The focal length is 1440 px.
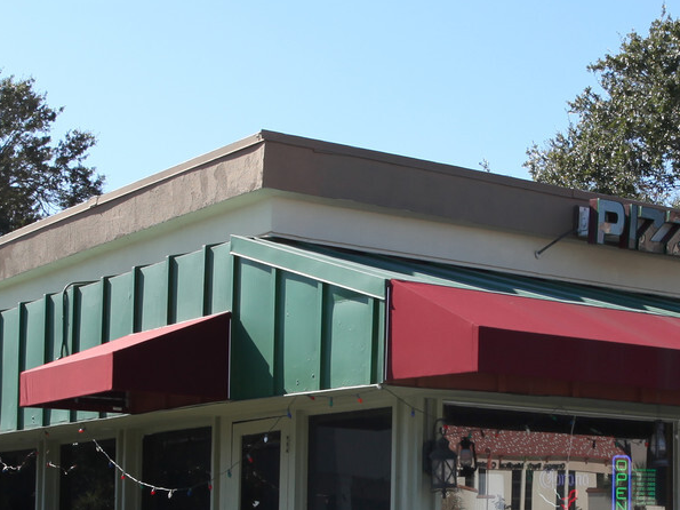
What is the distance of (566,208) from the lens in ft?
46.7

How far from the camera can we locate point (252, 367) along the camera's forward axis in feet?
38.8

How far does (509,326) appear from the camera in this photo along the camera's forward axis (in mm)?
9550

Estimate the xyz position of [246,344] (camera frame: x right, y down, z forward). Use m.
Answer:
(-0.75, 0.74, 11.94)

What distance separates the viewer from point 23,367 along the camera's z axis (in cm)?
1560

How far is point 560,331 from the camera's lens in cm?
990

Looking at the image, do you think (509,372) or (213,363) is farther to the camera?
(213,363)

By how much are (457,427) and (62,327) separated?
5192mm

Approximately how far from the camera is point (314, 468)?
12268 mm

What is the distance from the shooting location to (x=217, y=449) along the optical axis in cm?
1347

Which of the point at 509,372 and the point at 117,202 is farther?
the point at 117,202

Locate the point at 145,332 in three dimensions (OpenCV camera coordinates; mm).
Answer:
(-1696, 697, 13021)

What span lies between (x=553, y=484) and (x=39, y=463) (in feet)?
23.9

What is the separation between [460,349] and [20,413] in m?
7.44

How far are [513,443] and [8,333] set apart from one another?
6707 millimetres

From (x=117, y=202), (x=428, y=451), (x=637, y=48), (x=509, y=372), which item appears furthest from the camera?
(x=637, y=48)

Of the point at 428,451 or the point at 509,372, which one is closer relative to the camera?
the point at 509,372

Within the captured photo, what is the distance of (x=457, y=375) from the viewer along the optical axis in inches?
399

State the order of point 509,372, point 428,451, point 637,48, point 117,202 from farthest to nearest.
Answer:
point 637,48 > point 117,202 > point 428,451 > point 509,372

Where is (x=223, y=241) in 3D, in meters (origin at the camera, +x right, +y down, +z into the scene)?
(-1.01, -0.10, 13.02)

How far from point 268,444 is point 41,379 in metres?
2.10

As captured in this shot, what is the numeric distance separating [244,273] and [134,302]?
2.01m

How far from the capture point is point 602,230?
14.1 m
